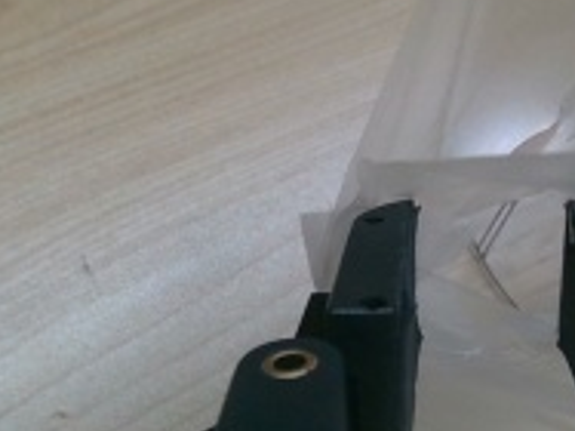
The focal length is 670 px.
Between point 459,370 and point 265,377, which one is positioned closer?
point 265,377

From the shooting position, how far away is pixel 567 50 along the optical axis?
198 mm

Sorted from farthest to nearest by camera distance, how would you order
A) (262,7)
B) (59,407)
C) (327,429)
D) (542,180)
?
(262,7) > (542,180) > (59,407) > (327,429)

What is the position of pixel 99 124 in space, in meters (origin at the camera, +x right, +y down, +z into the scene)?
(-0.047, -0.023, 0.187)

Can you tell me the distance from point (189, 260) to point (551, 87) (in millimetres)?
117

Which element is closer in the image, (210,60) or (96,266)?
(96,266)

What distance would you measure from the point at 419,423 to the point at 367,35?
116mm

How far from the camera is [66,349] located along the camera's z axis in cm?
16.1

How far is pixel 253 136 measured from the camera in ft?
0.616

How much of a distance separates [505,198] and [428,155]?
0.025 m

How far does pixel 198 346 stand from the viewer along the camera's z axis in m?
0.162

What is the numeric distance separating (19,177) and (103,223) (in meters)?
0.023

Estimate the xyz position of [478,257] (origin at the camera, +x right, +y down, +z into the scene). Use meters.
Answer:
(0.050, 0.011, 0.170)

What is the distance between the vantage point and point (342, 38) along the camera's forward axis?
0.670ft

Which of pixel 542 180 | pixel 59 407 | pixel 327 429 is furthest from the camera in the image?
pixel 542 180

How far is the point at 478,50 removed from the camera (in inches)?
7.94

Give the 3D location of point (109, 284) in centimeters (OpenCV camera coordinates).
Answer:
(-4.0, 1.6, 16.8)

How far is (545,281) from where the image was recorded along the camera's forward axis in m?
0.167

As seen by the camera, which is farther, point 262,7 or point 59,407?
point 262,7

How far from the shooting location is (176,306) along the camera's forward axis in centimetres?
16.6

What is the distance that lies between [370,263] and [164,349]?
0.087 m

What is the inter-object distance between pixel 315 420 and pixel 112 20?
16.6 cm

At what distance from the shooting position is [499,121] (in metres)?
0.189
